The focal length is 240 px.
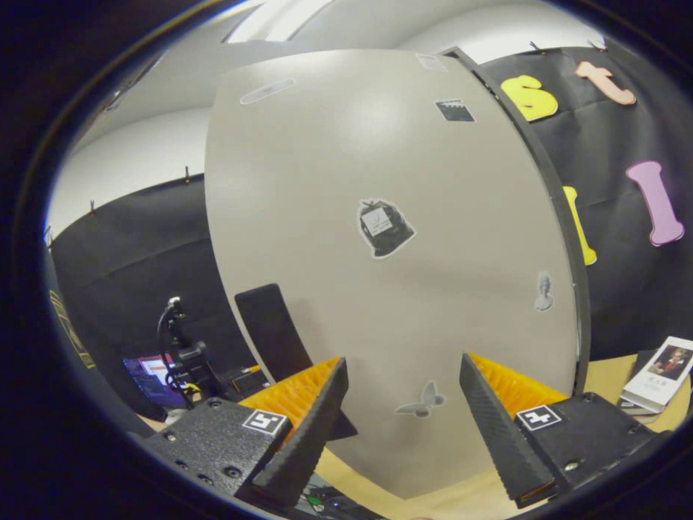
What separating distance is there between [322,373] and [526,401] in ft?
0.36

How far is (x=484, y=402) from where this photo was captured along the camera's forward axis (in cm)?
8.1

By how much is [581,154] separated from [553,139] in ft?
0.41

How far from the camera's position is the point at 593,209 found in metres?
0.44

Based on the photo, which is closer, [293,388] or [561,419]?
[561,419]

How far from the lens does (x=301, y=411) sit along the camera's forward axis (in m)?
0.09

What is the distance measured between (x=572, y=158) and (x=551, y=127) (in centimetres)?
16.1

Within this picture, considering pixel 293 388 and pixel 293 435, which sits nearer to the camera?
pixel 293 435

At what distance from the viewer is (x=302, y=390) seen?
0.10 metres

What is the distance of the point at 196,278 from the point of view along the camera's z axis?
1.750ft

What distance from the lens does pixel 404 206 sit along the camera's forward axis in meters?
0.18

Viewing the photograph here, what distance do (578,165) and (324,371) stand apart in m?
0.94

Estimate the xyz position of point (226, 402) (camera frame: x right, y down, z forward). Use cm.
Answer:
(-5.8, 6.8, 7.8)

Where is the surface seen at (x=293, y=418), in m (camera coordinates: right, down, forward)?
(-0.027, 0.074, 0.079)

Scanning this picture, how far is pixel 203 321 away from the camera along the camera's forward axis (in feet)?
1.65

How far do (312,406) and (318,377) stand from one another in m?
0.03

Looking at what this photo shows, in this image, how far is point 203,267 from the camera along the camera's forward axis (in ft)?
1.83

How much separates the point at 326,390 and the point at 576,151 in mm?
971

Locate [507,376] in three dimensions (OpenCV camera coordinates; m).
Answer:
(0.081, 0.070, 0.090)

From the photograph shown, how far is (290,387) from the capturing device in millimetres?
107
